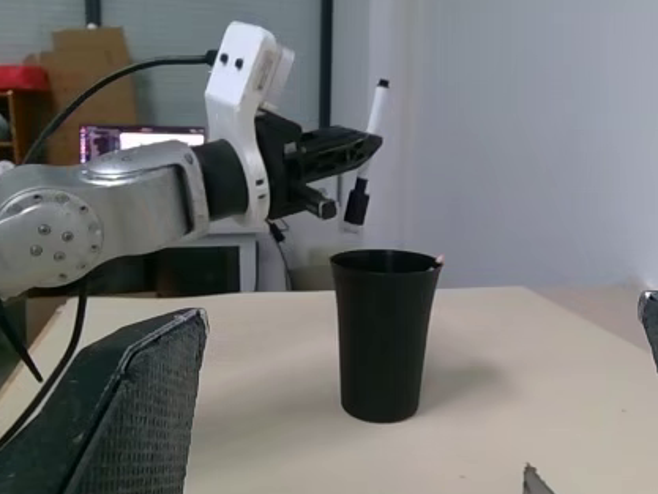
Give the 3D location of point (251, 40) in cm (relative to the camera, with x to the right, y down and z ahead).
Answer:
(-4.3, -11.5, 36.0)

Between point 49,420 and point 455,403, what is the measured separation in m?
0.439

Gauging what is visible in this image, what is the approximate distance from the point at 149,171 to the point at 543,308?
0.536 metres

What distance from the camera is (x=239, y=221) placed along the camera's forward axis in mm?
397

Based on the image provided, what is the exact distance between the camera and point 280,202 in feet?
1.307

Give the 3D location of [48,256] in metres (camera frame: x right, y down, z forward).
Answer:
(-0.142, 0.005, 0.324)

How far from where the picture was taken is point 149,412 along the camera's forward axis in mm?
75

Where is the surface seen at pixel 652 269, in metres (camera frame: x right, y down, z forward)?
(0.432, 0.029, 0.808)

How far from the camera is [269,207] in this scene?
1.281 feet

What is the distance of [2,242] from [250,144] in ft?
0.463

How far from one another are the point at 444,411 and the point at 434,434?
3.9 cm

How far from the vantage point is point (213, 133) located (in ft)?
1.272

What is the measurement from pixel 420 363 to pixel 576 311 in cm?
34.8

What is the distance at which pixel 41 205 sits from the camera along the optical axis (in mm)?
316

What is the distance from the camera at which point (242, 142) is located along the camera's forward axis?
370mm

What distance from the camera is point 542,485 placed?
11.52 inches

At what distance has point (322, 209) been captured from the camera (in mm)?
420
